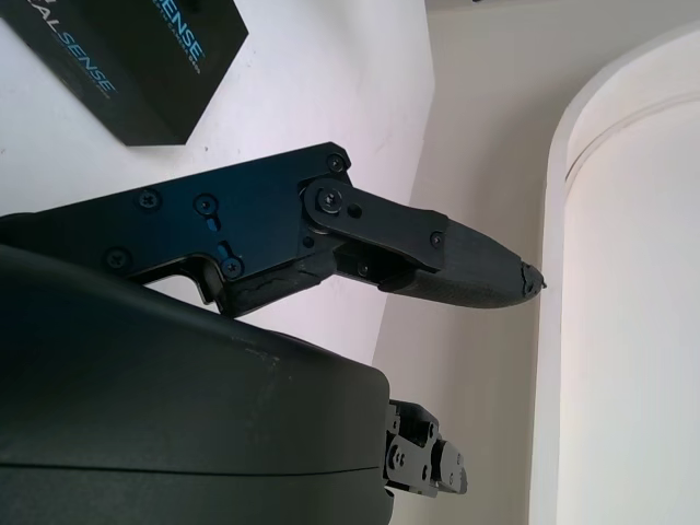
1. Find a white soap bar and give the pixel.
I can't tell, because I don't see any white soap bar.
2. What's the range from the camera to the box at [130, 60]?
I'd say 18.8 cm.
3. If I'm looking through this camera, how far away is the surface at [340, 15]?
Its depth is about 47.0 cm.
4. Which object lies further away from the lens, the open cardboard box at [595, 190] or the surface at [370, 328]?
I can't spot any open cardboard box.
